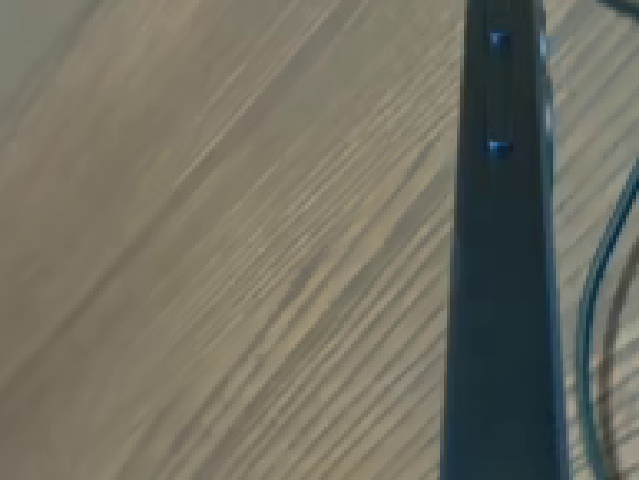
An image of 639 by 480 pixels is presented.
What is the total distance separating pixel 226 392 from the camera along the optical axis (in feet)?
1.543

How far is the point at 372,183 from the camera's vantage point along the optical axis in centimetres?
44.2

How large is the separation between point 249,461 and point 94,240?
0.584 ft

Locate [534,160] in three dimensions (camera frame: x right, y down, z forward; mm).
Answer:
(22, -8, 108)

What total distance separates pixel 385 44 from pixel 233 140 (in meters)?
0.094

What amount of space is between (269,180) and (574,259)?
0.565 ft

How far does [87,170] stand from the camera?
0.599 meters

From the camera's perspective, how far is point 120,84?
0.601 meters

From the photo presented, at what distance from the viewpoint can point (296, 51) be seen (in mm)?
503

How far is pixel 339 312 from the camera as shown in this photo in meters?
0.434

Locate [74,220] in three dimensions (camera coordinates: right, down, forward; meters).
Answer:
(-0.122, -0.009, 0.595)

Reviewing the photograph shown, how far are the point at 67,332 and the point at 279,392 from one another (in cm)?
16.5

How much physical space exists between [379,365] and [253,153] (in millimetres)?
136

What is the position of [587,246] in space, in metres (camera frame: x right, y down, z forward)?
(0.092, 0.002, 0.358)

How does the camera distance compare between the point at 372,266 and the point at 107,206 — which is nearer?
the point at 372,266

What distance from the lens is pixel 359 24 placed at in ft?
1.562

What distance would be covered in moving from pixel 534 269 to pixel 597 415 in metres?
0.254

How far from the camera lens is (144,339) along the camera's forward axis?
1.717 ft

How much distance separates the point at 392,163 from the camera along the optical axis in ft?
1.435
